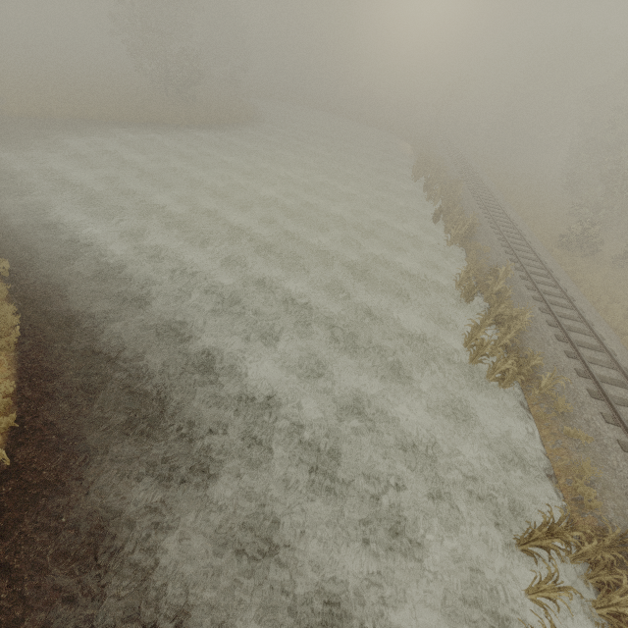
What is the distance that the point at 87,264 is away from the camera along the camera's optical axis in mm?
12898

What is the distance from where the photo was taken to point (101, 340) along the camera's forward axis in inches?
400

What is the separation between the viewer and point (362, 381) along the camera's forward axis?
1095cm

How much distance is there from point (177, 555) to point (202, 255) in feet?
38.8

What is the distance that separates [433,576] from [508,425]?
573 cm

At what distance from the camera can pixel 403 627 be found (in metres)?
6.34

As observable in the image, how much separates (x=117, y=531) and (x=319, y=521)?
14.3 ft

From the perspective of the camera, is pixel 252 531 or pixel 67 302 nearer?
pixel 252 531

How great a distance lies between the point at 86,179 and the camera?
18953 millimetres

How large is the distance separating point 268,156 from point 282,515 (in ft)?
96.6

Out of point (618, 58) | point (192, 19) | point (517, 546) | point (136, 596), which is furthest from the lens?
point (618, 58)

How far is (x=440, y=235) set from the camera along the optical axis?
72.6 ft

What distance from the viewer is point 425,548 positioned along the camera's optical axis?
294 inches

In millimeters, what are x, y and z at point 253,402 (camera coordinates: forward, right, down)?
(9508, -1827, 2689)

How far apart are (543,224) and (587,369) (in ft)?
64.2

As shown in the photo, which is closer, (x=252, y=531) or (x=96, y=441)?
(x=252, y=531)

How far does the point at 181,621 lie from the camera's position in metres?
5.80

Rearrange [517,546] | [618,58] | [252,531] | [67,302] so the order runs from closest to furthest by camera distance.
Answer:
[252,531], [517,546], [67,302], [618,58]

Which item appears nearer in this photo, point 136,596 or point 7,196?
point 136,596

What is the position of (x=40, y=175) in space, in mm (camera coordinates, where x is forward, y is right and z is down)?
(18172, -15815, -8035)
